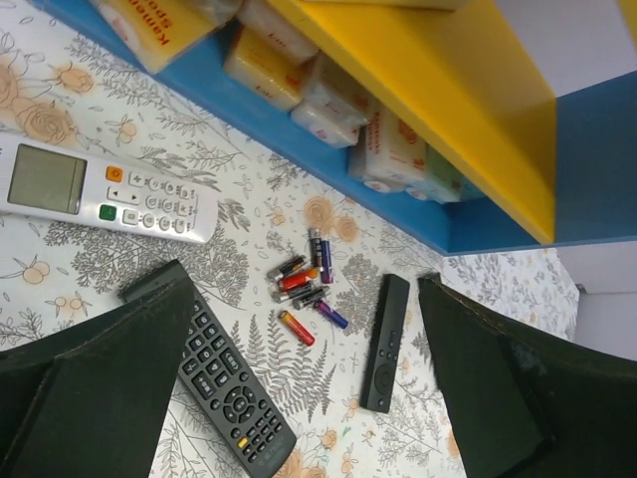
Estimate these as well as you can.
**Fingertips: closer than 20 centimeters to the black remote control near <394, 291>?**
No

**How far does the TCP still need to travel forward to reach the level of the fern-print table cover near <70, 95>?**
16.4 centimeters

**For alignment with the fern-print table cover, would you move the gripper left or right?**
Left

